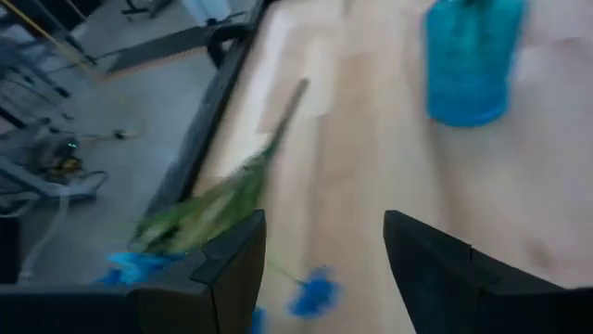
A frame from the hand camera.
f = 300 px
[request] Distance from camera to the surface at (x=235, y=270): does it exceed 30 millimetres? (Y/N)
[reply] Y.
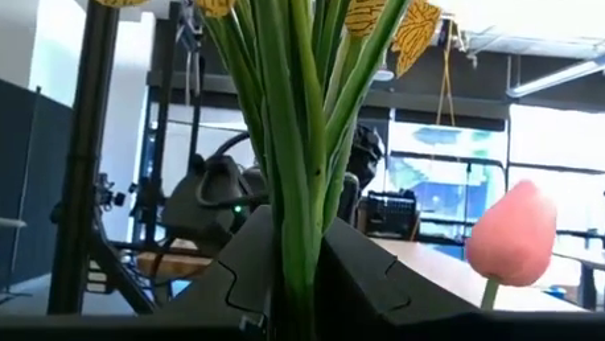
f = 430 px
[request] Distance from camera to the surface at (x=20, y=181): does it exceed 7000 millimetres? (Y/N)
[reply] N.
